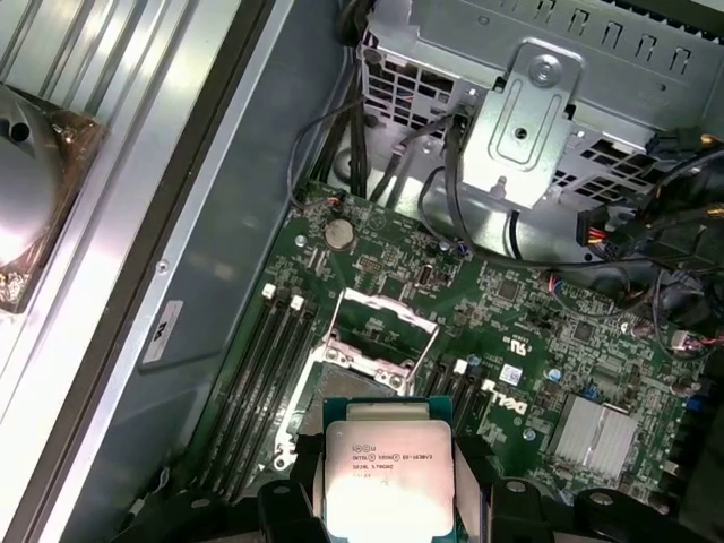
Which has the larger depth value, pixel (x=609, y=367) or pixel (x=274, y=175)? pixel (x=609, y=367)
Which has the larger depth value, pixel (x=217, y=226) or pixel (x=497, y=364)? pixel (x=497, y=364)
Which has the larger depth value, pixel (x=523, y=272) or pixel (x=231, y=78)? pixel (x=523, y=272)
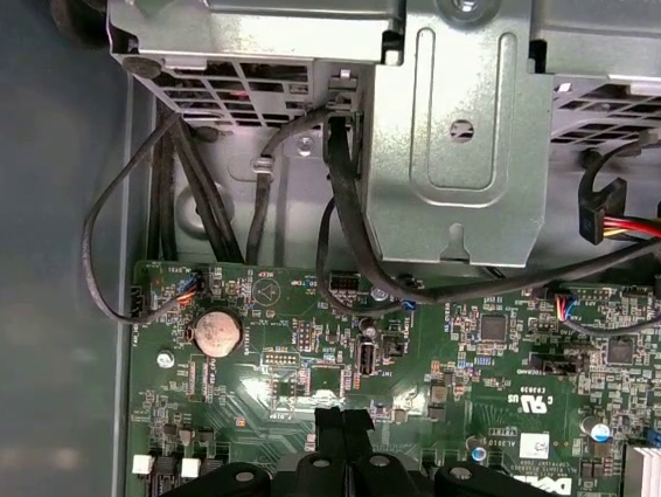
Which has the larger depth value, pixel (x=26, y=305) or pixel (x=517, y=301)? pixel (x=517, y=301)
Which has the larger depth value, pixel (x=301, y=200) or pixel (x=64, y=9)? pixel (x=301, y=200)
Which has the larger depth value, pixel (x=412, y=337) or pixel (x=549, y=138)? pixel (x=412, y=337)
